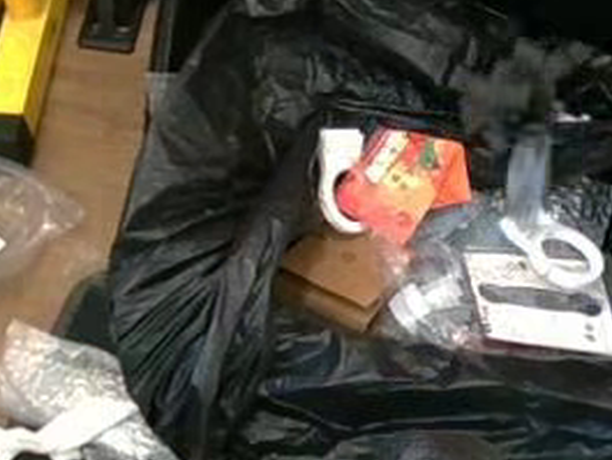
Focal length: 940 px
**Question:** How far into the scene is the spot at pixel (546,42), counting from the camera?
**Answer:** 79.2 centimeters

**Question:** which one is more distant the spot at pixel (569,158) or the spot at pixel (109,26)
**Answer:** the spot at pixel (109,26)

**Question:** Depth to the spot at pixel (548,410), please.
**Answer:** 69.3 centimeters

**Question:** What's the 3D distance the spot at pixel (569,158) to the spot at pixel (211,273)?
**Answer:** 31.0 centimeters

